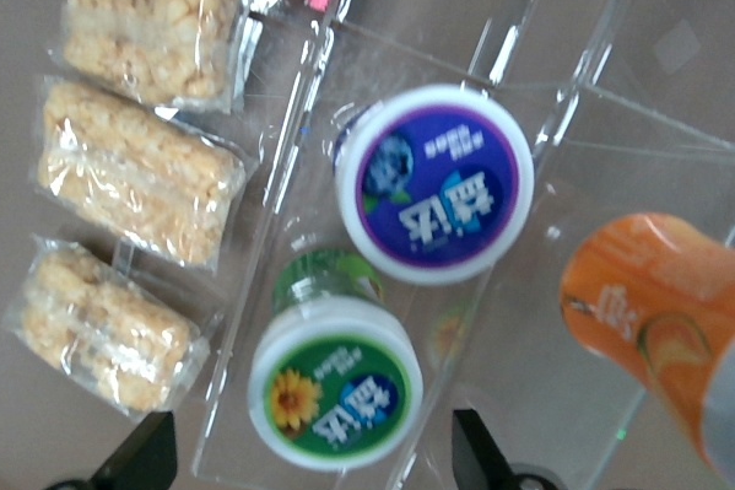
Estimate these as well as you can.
Operator: gap between jaw tips and the blue-lidded gum seen at [434, 183]?
Robot: From the end effector fingertips to the blue-lidded gum seen at [434, 183] it is 8.4 centimeters.
Operator: In the image from the wrist camera, what shift lines the gripper up on the orange gum seen at [649, 324]?
Robot: The in-plane displacement between the gripper axis and the orange gum seen at [649, 324] amounts to 8.6 centimeters right and 3.9 centimeters up.
Operator: Need depth of the orange gum seen at [649, 324] from the camera.
Robot: The camera is separated from the orange gum seen at [649, 324] by 11.8 centimeters.
Operator: Tell me how far the end effector's fingertips are from the green gum seen at [334, 381].
Robot: Distance from the claw tips to the green gum seen at [334, 381] is estimated at 2.1 centimeters.
